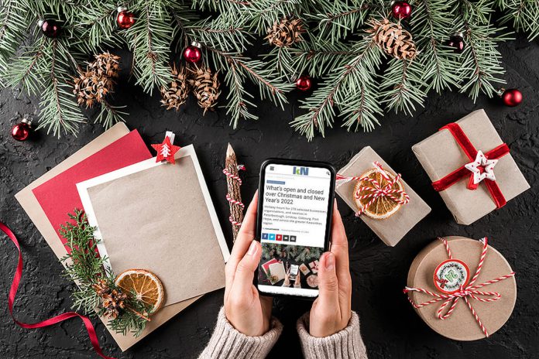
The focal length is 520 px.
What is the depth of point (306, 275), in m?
0.545
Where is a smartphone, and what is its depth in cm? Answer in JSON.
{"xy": [293, 225], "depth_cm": 54.1}
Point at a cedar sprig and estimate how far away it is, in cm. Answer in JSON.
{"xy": [94, 274], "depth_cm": 60.3}
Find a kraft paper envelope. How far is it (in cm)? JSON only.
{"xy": [56, 242], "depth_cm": 62.3}
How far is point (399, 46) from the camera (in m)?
0.523
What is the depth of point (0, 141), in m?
0.630
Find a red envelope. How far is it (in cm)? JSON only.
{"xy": [84, 170], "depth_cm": 61.8}
